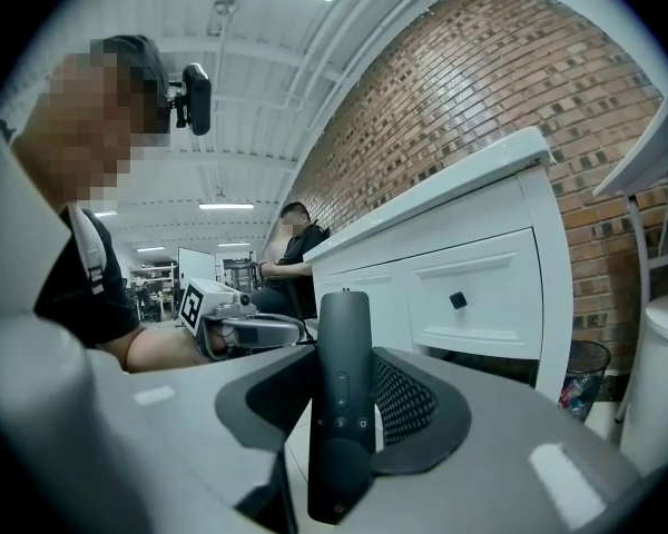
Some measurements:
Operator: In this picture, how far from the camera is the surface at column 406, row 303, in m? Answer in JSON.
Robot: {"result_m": 0.404}
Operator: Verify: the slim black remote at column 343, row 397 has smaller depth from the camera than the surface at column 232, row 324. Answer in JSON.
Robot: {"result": true}
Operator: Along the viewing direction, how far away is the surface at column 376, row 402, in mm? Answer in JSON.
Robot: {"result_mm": 84}
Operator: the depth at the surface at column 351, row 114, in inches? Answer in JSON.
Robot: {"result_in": 47.5}
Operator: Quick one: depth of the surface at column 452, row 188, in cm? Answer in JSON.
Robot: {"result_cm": 24.2}
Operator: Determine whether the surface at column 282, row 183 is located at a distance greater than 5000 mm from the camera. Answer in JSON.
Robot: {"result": false}
